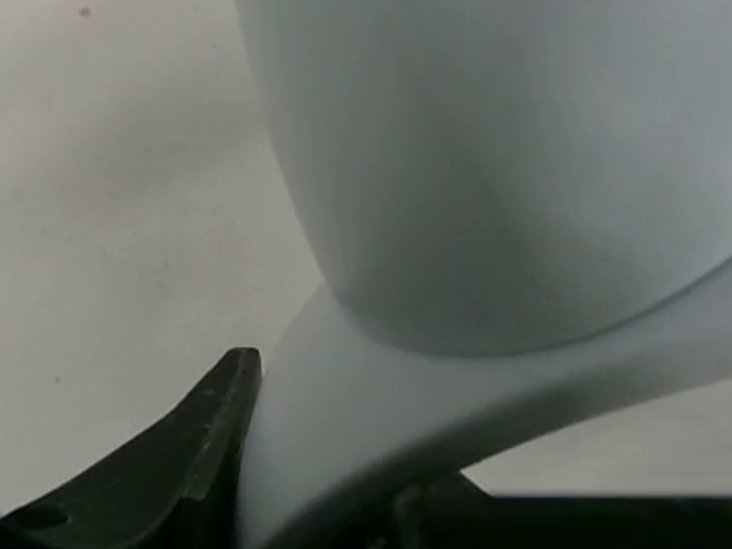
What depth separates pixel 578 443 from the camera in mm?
311

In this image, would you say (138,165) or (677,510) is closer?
(677,510)

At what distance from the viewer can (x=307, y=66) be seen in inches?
10.82

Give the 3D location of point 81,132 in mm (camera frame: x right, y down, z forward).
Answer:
(-103, -51, 285)

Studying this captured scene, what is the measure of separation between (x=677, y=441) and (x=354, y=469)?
0.823 feet

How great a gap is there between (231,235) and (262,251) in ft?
0.042

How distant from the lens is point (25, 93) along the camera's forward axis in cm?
28.2

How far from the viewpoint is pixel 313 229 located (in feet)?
0.952

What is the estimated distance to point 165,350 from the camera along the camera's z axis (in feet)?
1.033

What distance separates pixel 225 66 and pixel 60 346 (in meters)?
0.134

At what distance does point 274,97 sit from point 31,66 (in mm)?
88

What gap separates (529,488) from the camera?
1.056ft

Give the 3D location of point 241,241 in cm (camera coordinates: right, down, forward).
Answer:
(-4.6, -1.2, 29.4)

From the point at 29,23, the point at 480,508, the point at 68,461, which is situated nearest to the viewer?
the point at 480,508

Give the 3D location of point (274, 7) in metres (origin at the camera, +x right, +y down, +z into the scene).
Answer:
(-0.031, -0.089, 0.267)

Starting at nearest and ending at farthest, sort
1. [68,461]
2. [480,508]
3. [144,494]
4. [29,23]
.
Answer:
[480,508], [144,494], [29,23], [68,461]

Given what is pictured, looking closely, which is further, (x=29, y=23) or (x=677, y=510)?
(x=29, y=23)

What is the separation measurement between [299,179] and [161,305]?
7.5cm

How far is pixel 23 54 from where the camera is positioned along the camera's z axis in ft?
0.909

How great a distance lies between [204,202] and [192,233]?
13 mm

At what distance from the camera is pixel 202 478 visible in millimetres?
86

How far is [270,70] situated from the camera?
10.77 inches

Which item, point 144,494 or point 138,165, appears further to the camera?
point 138,165
